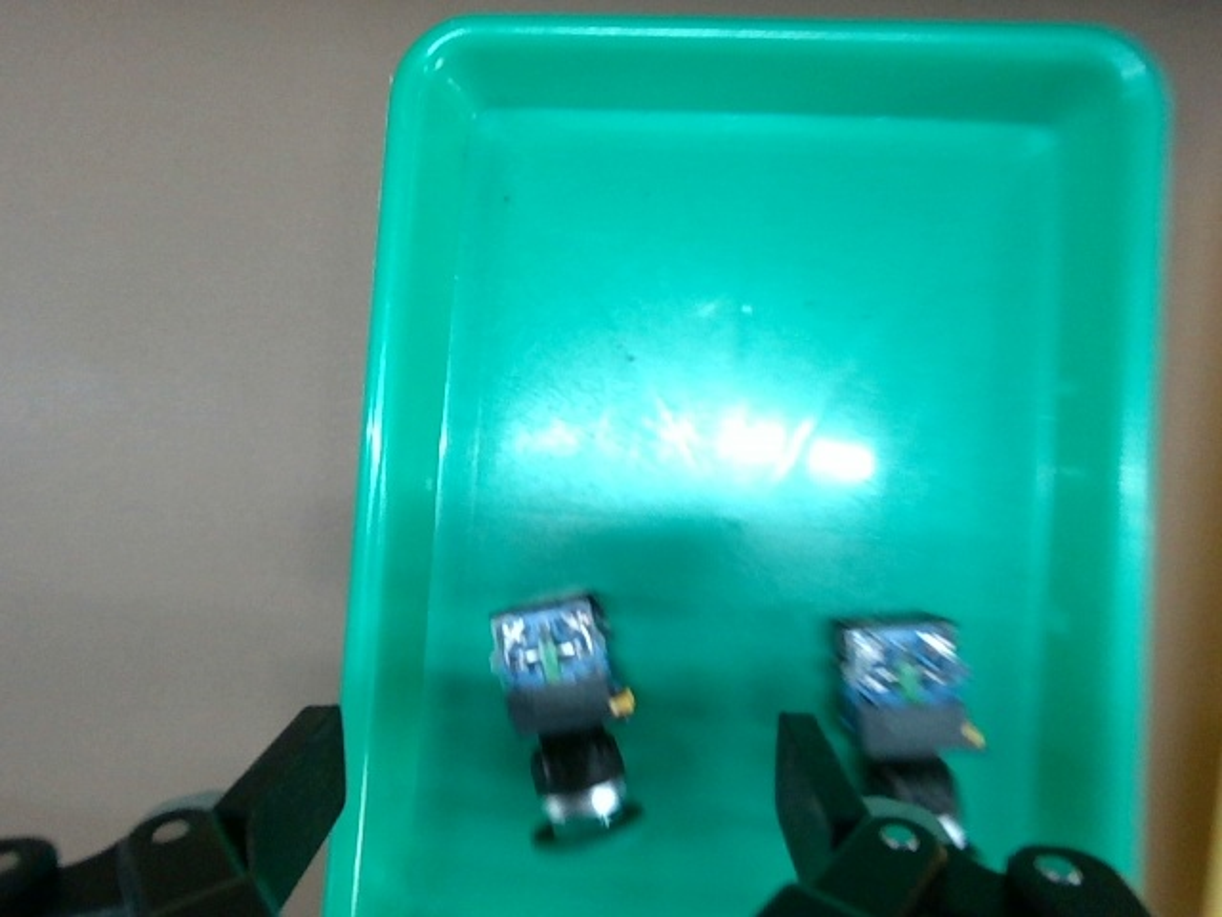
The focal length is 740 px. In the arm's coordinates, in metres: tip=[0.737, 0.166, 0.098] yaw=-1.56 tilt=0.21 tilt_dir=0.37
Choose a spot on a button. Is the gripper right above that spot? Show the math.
Button: at (564, 698)
Going straight down, the gripper lands at: (594, 671)
Gap right in the image ≈ -0.009 m
Gap up in the image ≈ -0.008 m
Image right, in the arm's axes = (cos(yaw), sin(yaw)) = (cos(-1.56), sin(-1.56)) = (0.011, -1.000)
Image up, in the arm's axes = (-sin(yaw), cos(yaw)) = (1.000, 0.011)
Move = gap right · image right + gap up · image up = -0.009 · (0.011, -1.000) + (-0.008) · (1.000, 0.011) = (-0.008, 0.009) m
Goal = tip + move = (0.737, 0.166) + (-0.008, 0.009) = (0.729, 0.175) m
Length of the move = √((-0.008)² + 0.009²) = 0.012 m
Lined up (within 0.02 m)? 0.012 < 0.02, so yes
